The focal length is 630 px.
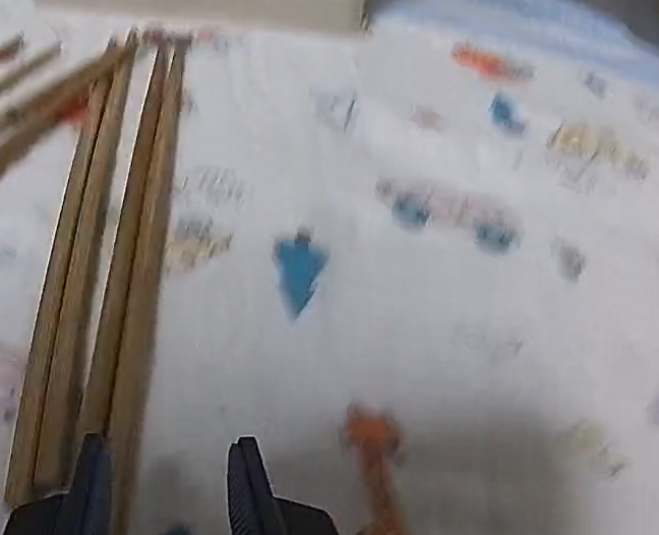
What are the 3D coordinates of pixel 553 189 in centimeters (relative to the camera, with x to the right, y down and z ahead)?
(9.6, -3.3, 25.2)

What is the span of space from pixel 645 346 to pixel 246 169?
0.521ft

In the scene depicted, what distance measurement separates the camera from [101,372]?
0.521ft

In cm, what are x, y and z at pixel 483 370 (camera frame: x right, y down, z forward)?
(4.7, 3.0, 18.3)

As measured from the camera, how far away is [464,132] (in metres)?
0.268

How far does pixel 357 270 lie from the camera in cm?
20.1

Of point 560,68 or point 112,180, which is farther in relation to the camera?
point 560,68

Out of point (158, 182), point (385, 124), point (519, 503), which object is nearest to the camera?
point (519, 503)

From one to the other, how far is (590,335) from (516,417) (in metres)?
0.048

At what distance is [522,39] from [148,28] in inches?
8.76

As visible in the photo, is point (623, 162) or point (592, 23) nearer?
point (623, 162)

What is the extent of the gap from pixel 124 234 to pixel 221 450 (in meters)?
0.081

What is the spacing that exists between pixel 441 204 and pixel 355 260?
0.049 m

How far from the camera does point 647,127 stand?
31.0cm

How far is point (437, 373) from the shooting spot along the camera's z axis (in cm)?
17.9

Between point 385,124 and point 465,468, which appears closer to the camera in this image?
point 465,468

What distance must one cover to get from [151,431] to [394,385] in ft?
0.223

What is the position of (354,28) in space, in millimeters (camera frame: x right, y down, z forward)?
(18, -127, 320)

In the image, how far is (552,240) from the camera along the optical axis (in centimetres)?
22.9

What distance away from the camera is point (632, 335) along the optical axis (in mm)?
204

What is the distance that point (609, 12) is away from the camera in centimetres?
40.6

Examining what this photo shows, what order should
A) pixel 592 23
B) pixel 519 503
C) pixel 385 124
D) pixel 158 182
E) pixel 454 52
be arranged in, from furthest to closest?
pixel 592 23 → pixel 454 52 → pixel 385 124 → pixel 158 182 → pixel 519 503

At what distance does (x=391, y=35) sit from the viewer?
12.97 inches
